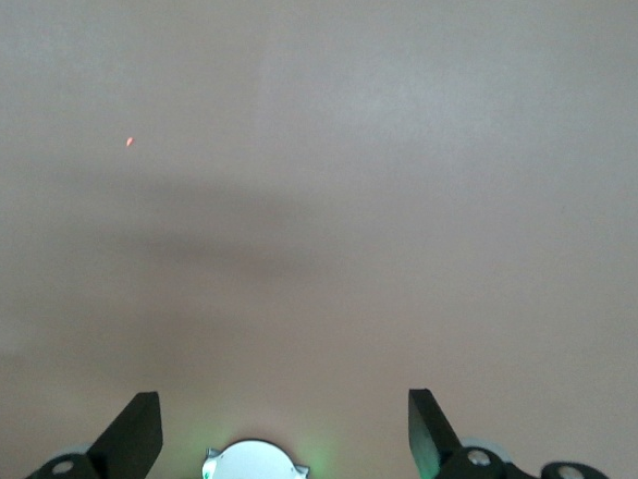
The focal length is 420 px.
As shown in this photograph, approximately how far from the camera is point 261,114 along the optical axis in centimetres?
62.1

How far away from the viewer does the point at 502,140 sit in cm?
61.7

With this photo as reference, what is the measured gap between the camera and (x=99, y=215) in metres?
0.666

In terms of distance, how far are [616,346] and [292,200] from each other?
57.6 centimetres

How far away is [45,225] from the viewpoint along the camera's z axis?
2.213 feet

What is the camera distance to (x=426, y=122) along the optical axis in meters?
0.615

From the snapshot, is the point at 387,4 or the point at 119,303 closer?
the point at 387,4

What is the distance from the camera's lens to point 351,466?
758mm

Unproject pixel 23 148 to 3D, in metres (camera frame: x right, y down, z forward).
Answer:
(-0.462, -0.142, 0.646)

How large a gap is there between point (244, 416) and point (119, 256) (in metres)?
0.352

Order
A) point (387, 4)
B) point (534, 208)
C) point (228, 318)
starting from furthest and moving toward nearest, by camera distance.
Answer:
1. point (228, 318)
2. point (534, 208)
3. point (387, 4)

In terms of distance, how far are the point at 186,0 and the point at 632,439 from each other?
3.284ft

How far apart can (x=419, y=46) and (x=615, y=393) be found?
2.123 feet

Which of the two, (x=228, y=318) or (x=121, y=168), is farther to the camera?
(x=228, y=318)

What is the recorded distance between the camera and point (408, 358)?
27.70 inches

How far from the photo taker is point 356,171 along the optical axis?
63.5cm

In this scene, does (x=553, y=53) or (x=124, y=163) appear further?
(x=124, y=163)

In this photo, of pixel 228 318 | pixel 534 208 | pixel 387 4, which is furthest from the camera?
pixel 228 318

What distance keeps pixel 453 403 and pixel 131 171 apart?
2.144 feet

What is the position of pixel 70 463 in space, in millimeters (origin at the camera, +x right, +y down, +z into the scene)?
(-62, 56, 103)

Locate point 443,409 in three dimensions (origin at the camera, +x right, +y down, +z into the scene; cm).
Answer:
(21.5, 29.4, 72.4)

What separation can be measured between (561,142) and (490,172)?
10.7 centimetres

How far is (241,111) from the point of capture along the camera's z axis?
0.621m
